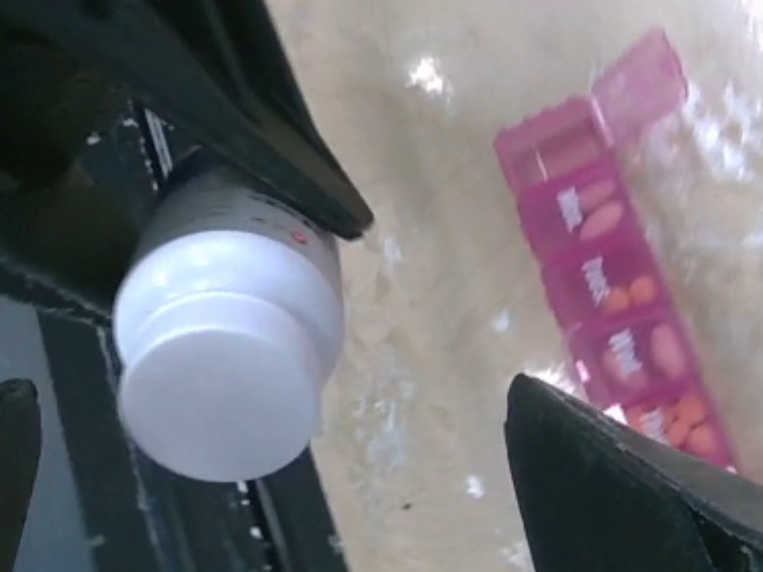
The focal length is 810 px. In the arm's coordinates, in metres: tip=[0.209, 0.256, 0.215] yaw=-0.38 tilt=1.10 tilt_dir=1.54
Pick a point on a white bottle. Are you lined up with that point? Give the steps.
White bottle: at (228, 321)
Going straight down, the gripper lands at: (275, 395)
Gap right in the picture ~ -0.004 m
Gap up in the picture ~ 0.013 m
Picture right, in the arm's axes = (cos(yaw), sin(yaw)) = (cos(-0.38), sin(-0.38)) = (0.929, -0.371)
Picture up, in the arm's axes = (-sin(yaw), cos(yaw)) = (0.371, 0.929)
Move = gap right * picture right + gap up * picture up = -0.004 * (0.929, -0.371) + 0.013 * (0.371, 0.929) = (0.001, 0.014) m
New position = tip + move = (0.209, 0.256) + (0.001, 0.014) = (0.210, 0.270) m
Length of the move = sqrt(0.001**2 + 0.014**2) = 0.014 m
Lined up (within 0.02 m)? 0.014 < 0.02, so yes
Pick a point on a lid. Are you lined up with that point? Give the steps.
Lid: at (217, 399)
Going straight down, the gripper lands at: (275, 395)
Gap right in the picture ~ -0.010 m
Gap up in the picture ~ -0.001 m
Picture right, in the arm's axes = (cos(yaw), sin(yaw)) = (cos(-0.38), sin(-0.38)) = (0.929, -0.371)
Picture up, in the arm's axes = (-sin(yaw), cos(yaw)) = (0.371, 0.929)
Move = gap right * picture right + gap up * picture up = -0.010 * (0.929, -0.371) + (-0.001) * (0.371, 0.929) = (-0.010, 0.003) m
New position = tip + move = (0.209, 0.256) + (-0.010, 0.003) = (0.199, 0.259) m
Length of the move = sqrt((-0.010)**2 + 0.003**2) = 0.010 m
Lined up (within 0.02 m)? 0.010 < 0.02, so yes
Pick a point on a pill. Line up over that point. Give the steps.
Pill: at (667, 352)
Going straight down, the gripper lands at: (275, 395)
Gap right in the picture ~ 0.042 m
Gap up in the picture ~ 0.014 m
Picture right, in the arm's axes = (cos(yaw), sin(yaw)) = (cos(-0.38), sin(-0.38)) = (0.929, -0.371)
Picture up, in the arm's axes = (-sin(yaw), cos(yaw)) = (0.371, 0.929)
Move = gap right * picture right + gap up * picture up = 0.042 * (0.929, -0.371) + 0.014 * (0.371, 0.929) = (0.044, -0.003) m
New position = tip + move = (0.209, 0.256) + (0.044, -0.003) = (0.253, 0.253) m
Length of the move = sqrt(0.044**2 + (-0.003)**2) = 0.044 m
Lined up already (within 0.02 m)? 0.044 >= 0.02, so no
